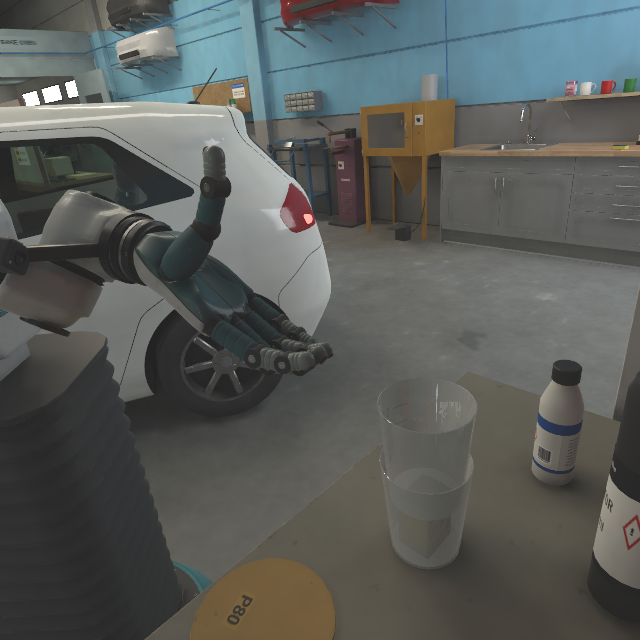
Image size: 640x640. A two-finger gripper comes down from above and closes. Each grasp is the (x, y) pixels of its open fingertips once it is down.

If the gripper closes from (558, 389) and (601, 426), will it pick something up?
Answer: No

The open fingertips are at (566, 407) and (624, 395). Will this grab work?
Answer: No

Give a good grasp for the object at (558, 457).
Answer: [[540, 385], [588, 394]]

